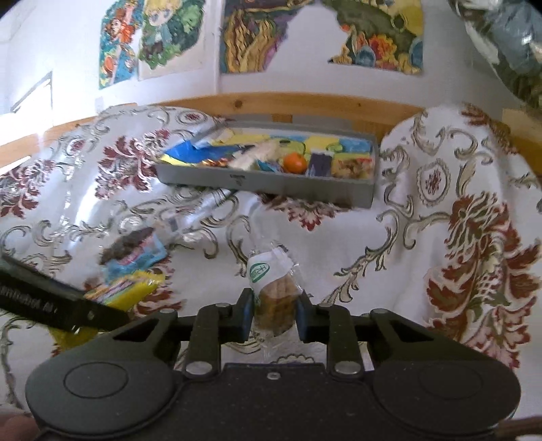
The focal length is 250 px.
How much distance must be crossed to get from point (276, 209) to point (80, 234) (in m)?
0.302

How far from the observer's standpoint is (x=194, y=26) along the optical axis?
0.522 meters

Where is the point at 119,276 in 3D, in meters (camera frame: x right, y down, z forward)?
(-0.194, 0.053, 0.272)

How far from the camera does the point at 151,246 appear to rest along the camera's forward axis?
0.290 m

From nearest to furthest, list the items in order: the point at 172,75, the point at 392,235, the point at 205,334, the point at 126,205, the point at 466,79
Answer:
the point at 205,334 < the point at 392,235 < the point at 126,205 < the point at 466,79 < the point at 172,75

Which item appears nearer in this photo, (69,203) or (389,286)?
(389,286)

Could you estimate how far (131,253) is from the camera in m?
0.280

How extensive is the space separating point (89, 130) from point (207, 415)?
0.640 metres

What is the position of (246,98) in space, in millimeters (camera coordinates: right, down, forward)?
(-66, -322, 542)

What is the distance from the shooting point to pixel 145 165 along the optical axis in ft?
1.346

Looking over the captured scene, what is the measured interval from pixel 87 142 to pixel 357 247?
1.768 ft

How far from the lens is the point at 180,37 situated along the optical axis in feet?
1.791

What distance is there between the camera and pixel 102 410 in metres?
0.034

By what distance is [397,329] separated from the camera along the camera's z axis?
3.01 inches

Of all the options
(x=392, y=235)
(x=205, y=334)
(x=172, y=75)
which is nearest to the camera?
(x=205, y=334)

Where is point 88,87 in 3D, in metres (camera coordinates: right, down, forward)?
(-0.762, -0.602, 0.697)

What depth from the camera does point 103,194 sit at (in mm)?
368

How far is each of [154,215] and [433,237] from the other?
0.350m

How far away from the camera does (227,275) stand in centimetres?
27.7

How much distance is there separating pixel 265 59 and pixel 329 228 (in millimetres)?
522

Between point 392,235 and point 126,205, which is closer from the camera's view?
point 392,235

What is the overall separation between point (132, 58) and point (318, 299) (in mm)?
917

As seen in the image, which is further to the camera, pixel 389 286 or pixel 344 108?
pixel 344 108
